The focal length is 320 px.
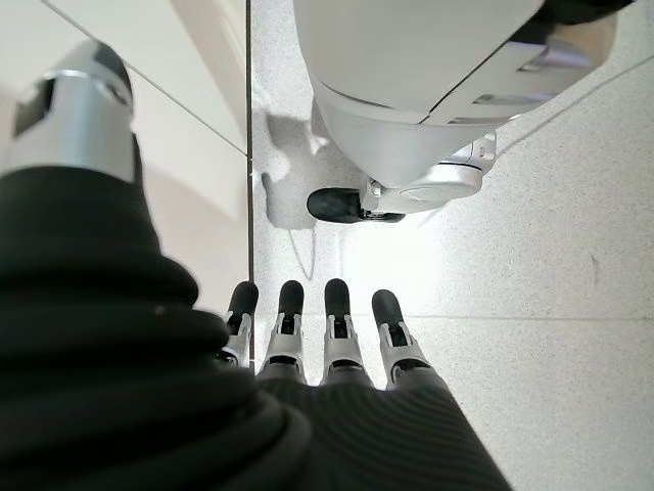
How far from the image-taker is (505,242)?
594 millimetres

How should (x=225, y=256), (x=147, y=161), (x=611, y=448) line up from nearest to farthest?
(x=147, y=161), (x=225, y=256), (x=611, y=448)

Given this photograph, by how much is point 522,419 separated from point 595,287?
0.26 metres

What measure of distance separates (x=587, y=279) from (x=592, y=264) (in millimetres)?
29

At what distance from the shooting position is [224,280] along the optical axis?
18.09 inches

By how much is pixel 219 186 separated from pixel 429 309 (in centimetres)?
43.0

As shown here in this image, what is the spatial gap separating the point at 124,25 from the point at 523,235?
2.150 feet

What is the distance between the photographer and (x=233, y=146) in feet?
1.65

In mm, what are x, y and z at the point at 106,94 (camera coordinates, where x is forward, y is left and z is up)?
(80, 48, 32)

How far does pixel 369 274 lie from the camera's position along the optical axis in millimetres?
607

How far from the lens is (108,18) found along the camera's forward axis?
0.844 ft

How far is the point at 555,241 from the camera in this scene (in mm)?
591

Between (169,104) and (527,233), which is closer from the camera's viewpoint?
(169,104)

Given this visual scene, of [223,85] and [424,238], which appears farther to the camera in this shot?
[424,238]

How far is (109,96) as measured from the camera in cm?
8.0

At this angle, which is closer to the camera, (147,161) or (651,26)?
(147,161)

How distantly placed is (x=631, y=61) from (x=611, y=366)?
55.0 cm

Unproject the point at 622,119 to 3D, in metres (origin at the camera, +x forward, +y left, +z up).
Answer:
(0.600, -0.574, 0.196)

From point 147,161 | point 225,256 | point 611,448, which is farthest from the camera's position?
point 611,448

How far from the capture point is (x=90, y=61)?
0.08 metres

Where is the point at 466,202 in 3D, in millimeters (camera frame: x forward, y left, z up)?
(599, -296, 47)

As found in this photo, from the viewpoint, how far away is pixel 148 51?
305 mm

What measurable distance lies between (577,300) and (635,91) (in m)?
0.40
